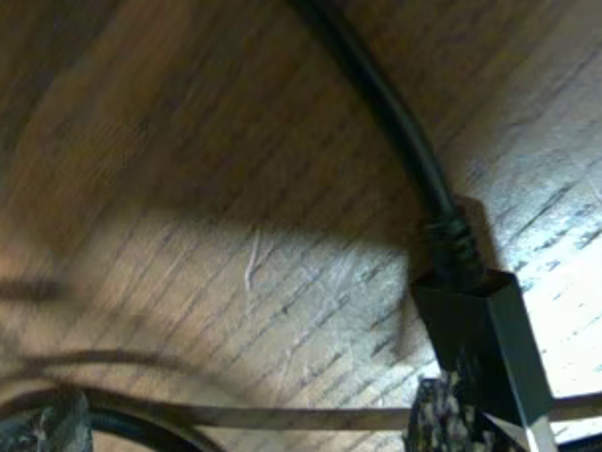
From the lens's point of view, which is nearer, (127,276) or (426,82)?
(426,82)

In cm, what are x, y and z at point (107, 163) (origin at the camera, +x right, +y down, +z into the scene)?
(-3.1, -1.0, 10.1)

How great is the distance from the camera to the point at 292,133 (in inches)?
3.76

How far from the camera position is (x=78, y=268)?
0.362 feet

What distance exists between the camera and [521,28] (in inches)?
3.38

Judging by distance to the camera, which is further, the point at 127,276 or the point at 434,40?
the point at 127,276

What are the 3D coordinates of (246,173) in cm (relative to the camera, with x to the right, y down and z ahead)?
(-0.9, -0.8, 9.9)

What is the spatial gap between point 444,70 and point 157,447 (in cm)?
8.8

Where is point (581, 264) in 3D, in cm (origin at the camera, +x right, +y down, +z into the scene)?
(4.1, 0.6, 10.0)

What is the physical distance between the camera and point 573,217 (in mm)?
97

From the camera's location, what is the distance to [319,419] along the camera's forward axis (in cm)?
12.0

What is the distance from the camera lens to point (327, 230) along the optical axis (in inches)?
4.01

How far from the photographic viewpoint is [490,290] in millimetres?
93

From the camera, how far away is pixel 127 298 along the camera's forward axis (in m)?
0.112

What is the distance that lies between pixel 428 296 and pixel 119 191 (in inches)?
2.02

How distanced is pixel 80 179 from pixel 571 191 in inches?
2.94

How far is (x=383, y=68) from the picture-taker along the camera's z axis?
0.294 feet

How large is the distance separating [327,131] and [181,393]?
0.193 ft

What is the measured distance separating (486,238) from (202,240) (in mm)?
44
